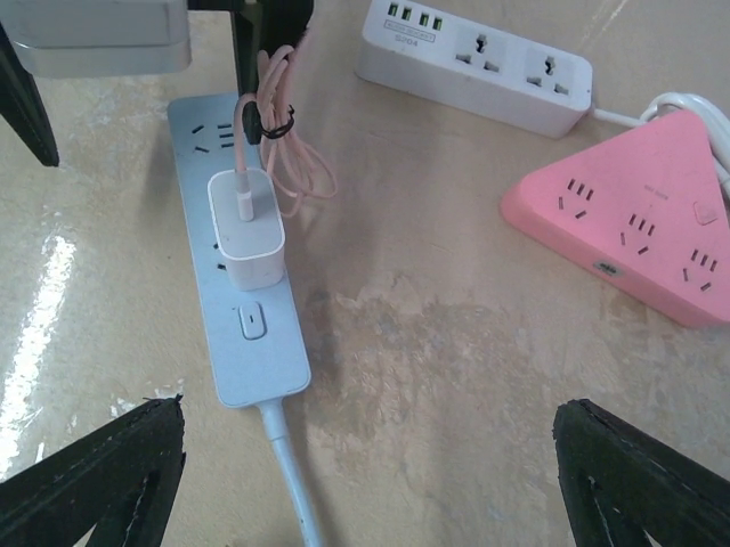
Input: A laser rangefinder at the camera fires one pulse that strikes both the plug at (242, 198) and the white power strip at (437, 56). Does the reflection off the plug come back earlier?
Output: yes
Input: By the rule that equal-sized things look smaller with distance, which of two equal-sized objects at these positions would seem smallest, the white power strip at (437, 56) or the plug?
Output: the white power strip
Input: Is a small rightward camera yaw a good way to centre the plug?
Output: no
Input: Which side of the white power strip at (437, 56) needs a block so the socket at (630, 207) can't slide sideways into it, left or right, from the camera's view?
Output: right
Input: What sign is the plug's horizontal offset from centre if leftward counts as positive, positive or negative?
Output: positive
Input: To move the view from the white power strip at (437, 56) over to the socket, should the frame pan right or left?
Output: right
